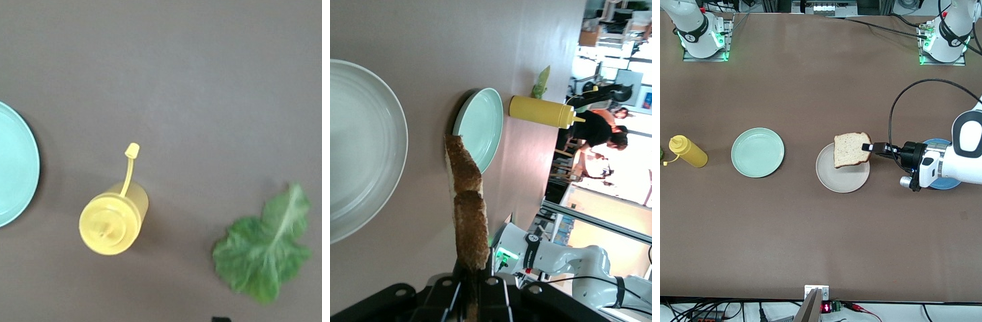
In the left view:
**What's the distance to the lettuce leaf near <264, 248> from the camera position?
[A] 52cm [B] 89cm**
A

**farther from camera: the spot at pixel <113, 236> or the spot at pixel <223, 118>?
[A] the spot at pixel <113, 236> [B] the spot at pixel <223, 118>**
B

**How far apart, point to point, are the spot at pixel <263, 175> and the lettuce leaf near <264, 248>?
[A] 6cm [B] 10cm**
B

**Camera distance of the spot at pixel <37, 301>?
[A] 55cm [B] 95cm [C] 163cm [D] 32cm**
A

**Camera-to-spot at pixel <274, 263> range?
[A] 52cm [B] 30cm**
A

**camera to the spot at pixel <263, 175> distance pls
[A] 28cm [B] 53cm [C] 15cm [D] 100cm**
B

